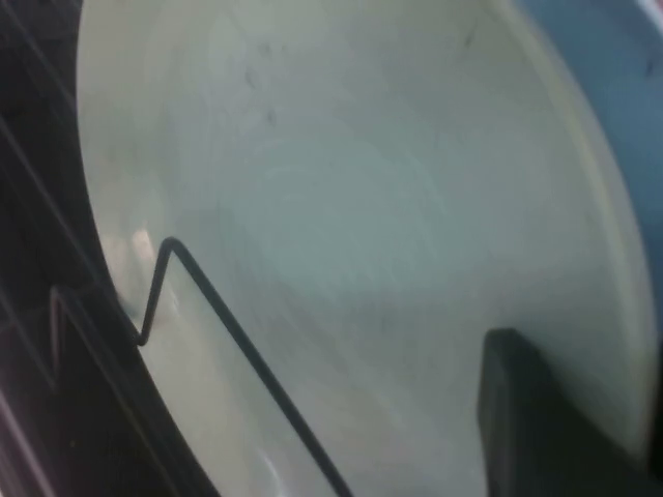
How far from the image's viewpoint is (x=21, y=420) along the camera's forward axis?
205mm

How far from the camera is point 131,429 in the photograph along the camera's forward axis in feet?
0.703

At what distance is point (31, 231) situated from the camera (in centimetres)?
23.3

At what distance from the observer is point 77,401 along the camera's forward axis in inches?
8.36

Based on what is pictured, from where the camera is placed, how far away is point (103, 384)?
0.217 meters

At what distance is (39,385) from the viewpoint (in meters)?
0.210

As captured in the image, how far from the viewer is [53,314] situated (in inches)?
8.75

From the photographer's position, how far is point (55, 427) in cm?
20.7

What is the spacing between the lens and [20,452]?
0.669 feet
